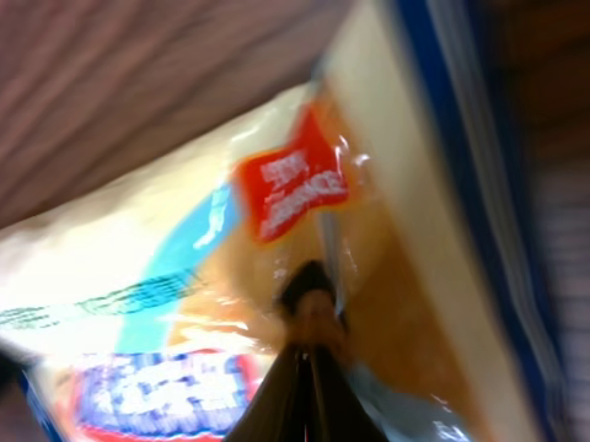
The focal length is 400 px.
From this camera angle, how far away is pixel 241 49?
0.267 feet

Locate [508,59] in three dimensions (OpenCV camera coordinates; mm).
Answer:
(37, -28, 67)

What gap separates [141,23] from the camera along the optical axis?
0.284 feet

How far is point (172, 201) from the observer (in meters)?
0.107

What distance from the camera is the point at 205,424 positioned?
135mm

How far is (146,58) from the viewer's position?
90 millimetres

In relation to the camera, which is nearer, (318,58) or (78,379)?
(318,58)

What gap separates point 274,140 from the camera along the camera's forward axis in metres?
0.090

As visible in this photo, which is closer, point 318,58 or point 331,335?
point 318,58

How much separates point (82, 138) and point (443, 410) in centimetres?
12.4

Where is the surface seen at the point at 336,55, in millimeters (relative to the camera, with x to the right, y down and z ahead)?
(8, -32, 77)

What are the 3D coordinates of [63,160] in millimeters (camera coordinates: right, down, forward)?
(-67, -18, 117)

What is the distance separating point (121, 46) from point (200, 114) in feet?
0.077

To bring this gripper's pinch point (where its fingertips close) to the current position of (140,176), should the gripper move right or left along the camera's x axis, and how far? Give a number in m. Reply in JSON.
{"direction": "left", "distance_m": 0.044}

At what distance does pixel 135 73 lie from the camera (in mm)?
93

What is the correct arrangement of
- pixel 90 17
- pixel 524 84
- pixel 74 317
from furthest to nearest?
pixel 74 317, pixel 90 17, pixel 524 84

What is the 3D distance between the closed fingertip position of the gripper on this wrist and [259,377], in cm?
3.2

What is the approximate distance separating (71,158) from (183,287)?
0.049 m

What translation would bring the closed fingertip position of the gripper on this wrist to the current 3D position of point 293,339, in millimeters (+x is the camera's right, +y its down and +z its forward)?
(-3, -2, 15)

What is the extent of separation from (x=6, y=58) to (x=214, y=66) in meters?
0.062

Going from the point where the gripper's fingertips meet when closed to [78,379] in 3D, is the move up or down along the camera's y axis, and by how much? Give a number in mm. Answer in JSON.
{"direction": "down", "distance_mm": 29}

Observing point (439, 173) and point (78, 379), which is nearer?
point (439, 173)

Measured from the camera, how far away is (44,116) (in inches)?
4.37

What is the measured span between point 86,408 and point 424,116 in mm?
170

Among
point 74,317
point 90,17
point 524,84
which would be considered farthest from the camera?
point 74,317

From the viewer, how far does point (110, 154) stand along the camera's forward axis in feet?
0.359

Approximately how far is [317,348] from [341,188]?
3.6cm
